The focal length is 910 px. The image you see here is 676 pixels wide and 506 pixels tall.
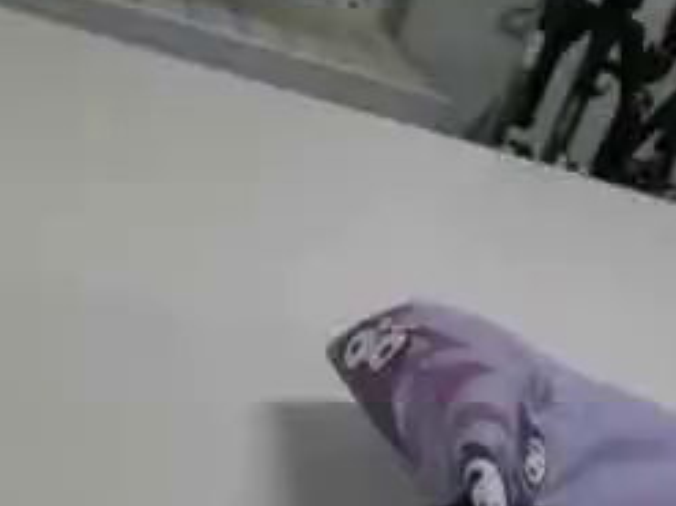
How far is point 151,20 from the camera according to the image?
0.960 metres

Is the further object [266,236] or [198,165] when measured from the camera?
[198,165]

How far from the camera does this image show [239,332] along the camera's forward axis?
13.01 inches

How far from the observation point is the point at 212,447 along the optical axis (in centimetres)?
26.5

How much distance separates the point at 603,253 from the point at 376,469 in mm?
323

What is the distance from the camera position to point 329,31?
47.33 inches

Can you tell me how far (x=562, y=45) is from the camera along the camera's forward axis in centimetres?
128.0

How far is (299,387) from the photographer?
12.14 inches

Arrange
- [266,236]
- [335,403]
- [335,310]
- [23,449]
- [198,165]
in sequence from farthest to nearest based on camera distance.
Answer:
[198,165] → [266,236] → [335,310] → [335,403] → [23,449]

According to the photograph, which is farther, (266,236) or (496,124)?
(496,124)

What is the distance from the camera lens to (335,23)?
126.1 centimetres

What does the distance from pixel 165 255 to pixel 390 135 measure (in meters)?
0.294

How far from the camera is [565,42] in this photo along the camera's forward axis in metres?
1.276

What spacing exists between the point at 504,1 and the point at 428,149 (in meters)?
0.851

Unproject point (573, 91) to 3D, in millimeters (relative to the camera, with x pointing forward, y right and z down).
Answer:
(1214, 322, -219)

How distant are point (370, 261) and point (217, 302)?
0.101 metres

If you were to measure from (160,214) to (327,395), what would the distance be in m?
0.130

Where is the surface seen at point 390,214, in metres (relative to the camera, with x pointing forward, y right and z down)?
(0.489, 0.029, -0.020)

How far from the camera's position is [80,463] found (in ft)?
0.798

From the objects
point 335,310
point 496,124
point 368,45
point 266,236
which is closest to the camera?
point 335,310

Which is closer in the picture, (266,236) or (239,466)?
(239,466)

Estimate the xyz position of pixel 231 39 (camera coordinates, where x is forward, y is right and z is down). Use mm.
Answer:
(983, -108, -223)

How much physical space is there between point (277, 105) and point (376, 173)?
0.100 meters
